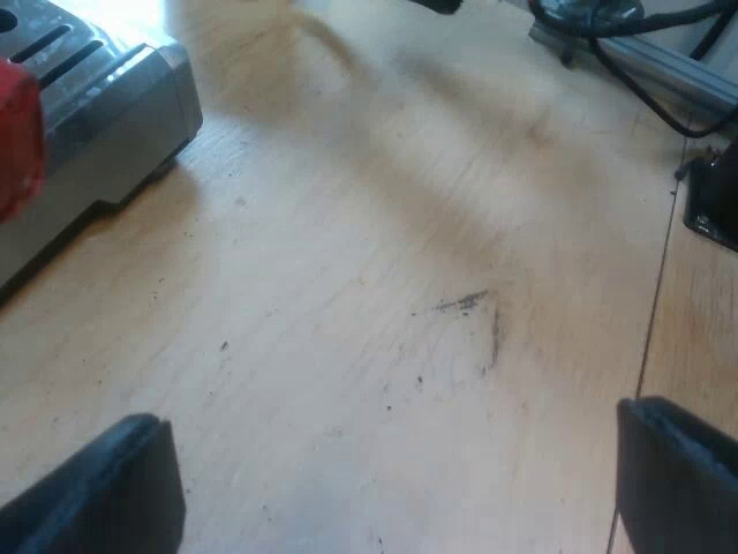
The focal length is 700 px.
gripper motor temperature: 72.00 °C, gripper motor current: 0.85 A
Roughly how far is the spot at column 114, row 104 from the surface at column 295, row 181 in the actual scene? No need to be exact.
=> 104 millimetres
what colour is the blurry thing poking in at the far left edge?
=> bright red
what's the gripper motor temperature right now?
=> 72.00 °C
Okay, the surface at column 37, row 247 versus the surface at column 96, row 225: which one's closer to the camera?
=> the surface at column 37, row 247
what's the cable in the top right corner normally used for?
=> it's normally used to carry power or data to a device.
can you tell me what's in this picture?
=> a scuffed wooden surface seen between two dark gripper fingers, with a slotted silver metal object and something red on the left, and black cables and a metal rail at the top right.
